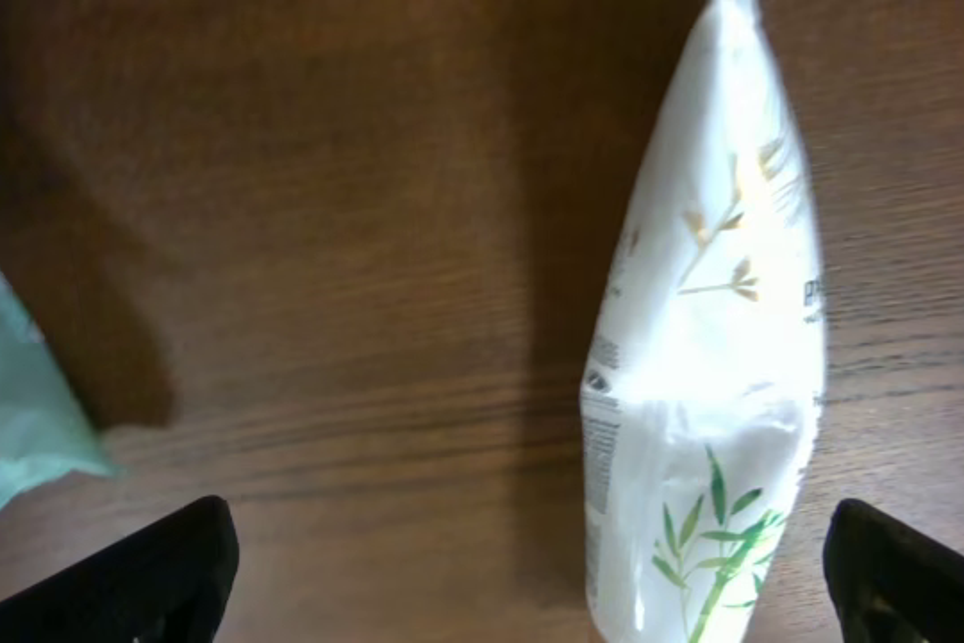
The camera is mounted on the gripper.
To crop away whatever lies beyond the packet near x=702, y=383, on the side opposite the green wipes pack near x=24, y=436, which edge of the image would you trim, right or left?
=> Right.
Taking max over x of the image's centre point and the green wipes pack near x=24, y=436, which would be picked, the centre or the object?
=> The centre.
